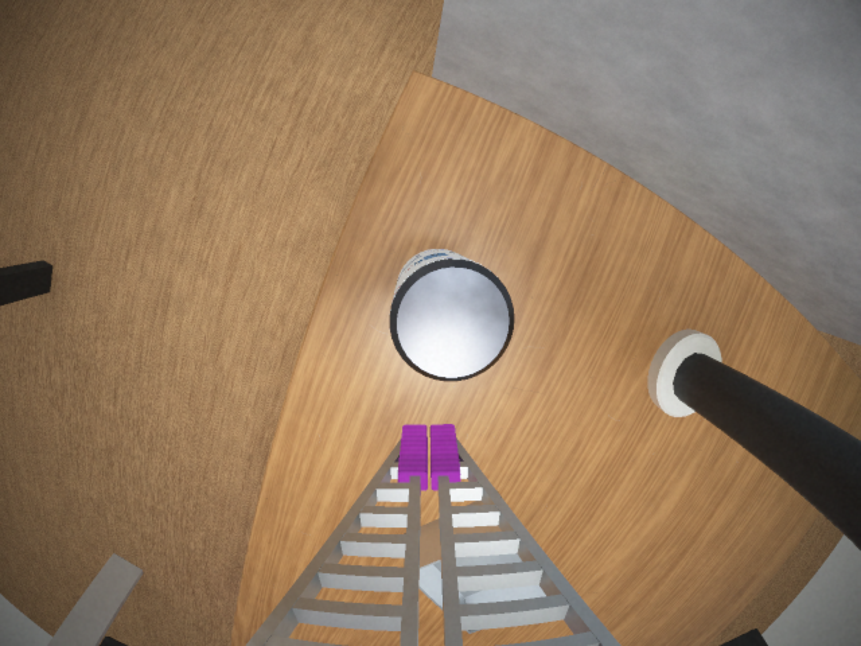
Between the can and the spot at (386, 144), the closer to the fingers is the can.
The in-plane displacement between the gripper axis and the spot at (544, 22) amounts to 10.3cm to the right and 26.2cm up.
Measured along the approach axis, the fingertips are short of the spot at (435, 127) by 19.6cm.
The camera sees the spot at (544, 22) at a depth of 26.9cm.
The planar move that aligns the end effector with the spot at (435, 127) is 0.6cm to the right and 15.0cm up.
